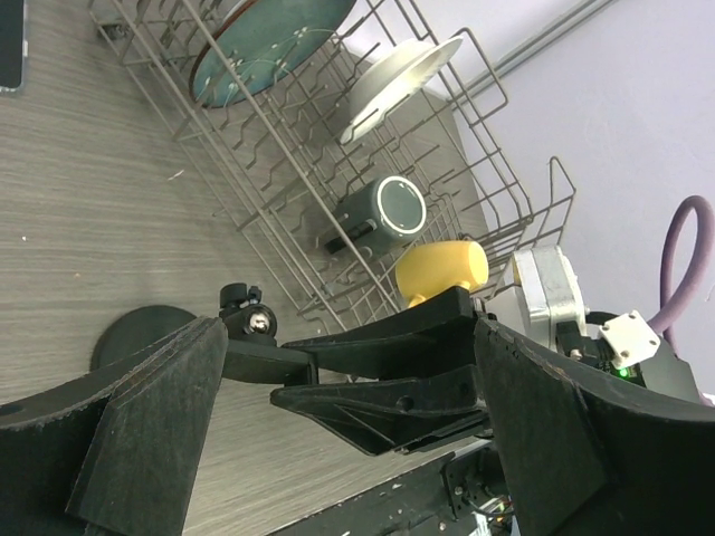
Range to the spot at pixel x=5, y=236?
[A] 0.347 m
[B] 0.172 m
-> [A] 0.347 m
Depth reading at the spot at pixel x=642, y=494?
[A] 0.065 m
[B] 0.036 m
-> [A] 0.065 m
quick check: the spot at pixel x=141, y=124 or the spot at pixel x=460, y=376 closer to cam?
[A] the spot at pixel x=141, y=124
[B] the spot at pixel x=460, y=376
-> [B] the spot at pixel x=460, y=376
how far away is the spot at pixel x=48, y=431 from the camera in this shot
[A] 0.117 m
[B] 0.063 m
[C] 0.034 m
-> [B] 0.063 m
